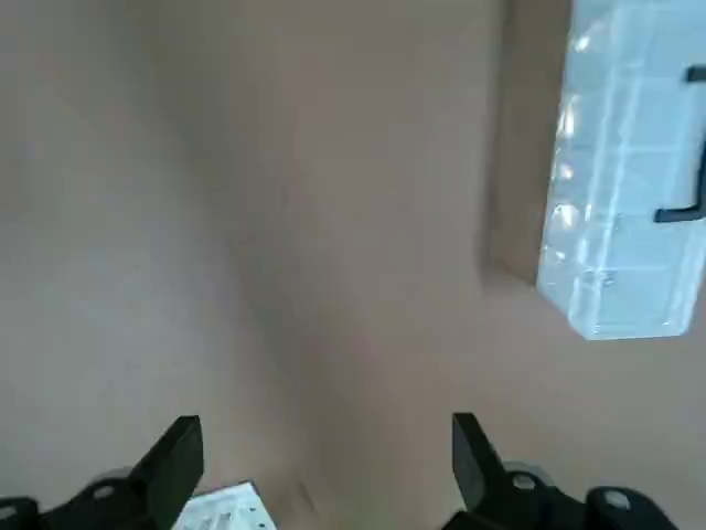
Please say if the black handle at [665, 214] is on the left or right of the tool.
right
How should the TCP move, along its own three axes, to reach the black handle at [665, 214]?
right 30.5 cm; up 7.5 cm; forward 26.0 cm
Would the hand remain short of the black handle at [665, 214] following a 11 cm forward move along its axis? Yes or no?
yes
